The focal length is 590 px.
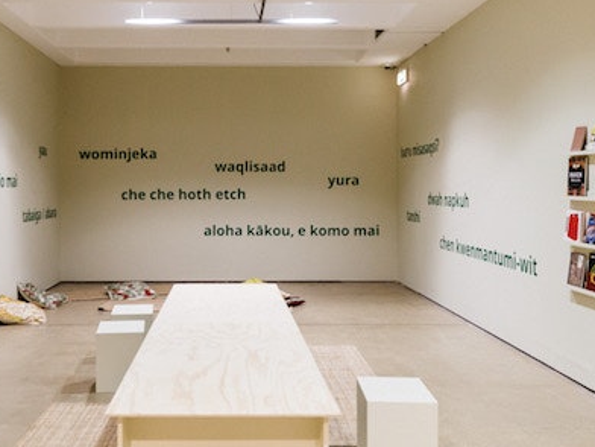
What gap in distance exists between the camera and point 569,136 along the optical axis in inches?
176

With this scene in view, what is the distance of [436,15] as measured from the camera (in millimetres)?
6125

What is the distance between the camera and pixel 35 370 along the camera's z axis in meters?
4.35

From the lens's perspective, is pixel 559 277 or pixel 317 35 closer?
pixel 559 277

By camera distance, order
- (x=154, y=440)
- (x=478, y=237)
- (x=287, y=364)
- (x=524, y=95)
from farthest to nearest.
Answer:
1. (x=478, y=237)
2. (x=524, y=95)
3. (x=287, y=364)
4. (x=154, y=440)

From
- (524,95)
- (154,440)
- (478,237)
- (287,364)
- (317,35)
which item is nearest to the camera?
(154,440)

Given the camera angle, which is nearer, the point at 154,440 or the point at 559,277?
the point at 154,440

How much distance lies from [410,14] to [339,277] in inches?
161

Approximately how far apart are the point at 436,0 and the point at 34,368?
4727mm

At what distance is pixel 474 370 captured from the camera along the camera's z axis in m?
4.72

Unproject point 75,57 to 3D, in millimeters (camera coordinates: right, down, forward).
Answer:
(-3011, -2248, 7614)

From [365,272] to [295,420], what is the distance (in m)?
6.64

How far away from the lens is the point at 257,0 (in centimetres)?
533

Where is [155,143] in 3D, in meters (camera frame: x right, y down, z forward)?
(-2.09, -1.17, 8.40)

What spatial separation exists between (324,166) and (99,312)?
3.92 metres

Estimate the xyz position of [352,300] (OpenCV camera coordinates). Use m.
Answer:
(0.65, 0.94, 7.50)

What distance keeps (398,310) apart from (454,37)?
3044 millimetres

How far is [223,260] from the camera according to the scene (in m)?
8.69

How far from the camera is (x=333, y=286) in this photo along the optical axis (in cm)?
852

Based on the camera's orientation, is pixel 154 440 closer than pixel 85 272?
Yes

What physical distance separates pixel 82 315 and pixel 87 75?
3752mm

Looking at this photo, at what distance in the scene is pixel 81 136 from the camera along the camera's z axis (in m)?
8.24

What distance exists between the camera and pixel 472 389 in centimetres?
427
